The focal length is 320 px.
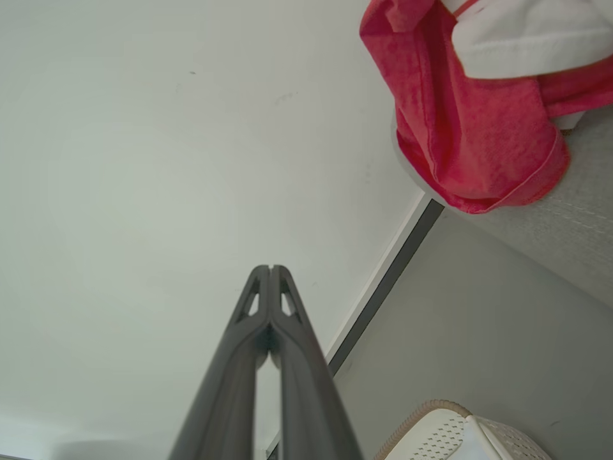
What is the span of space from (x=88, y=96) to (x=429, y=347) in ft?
2.698

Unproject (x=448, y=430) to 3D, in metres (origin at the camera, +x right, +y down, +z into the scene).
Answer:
(0.202, 0.286, 0.434)

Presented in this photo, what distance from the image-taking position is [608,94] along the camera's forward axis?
156mm

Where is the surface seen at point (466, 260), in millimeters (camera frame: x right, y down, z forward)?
(325, 65, 664)

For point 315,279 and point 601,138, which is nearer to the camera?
point 601,138

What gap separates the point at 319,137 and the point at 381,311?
48.9cm

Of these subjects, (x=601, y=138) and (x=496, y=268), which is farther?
(x=496, y=268)

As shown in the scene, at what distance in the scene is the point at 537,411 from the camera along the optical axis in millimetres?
452

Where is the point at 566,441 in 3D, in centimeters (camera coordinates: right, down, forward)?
(34.6, 28.1, 40.5)

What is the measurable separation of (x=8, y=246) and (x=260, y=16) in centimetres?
68.0

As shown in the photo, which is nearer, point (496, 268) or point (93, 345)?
point (496, 268)

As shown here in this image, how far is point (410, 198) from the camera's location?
71.6 cm

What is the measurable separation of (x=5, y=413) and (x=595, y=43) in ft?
4.310

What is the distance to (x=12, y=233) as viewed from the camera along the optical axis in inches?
22.76

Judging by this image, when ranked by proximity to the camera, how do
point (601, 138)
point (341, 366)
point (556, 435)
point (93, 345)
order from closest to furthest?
point (601, 138) → point (556, 435) → point (93, 345) → point (341, 366)

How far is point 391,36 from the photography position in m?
0.198

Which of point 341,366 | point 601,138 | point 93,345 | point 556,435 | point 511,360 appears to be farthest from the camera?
point 341,366

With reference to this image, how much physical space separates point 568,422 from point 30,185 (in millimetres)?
968

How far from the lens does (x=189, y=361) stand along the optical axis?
781 mm

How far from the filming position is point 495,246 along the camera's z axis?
2.014ft

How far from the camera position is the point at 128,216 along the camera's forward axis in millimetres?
615

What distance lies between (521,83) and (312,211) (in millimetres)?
526

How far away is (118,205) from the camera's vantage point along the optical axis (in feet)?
1.975
